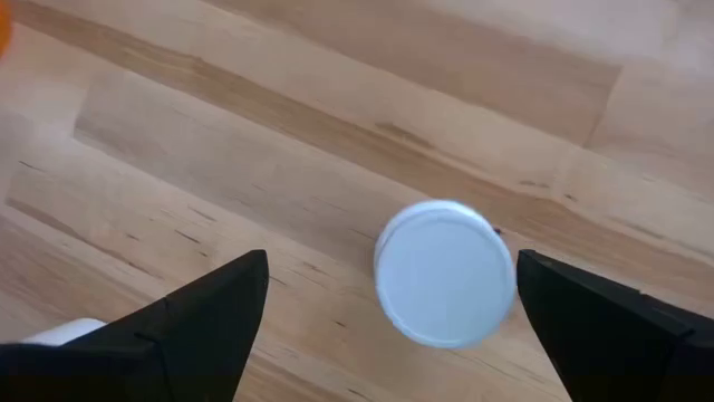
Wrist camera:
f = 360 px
(1) Depth reading at the white cap located at (444, 275)?
Solution: It's 9.0 centimetres away.
(2) What's the sideways correction so the jaws line up with the white cap located at (444, 275)?
Solution: My estimate is 1.0 centimetres right.
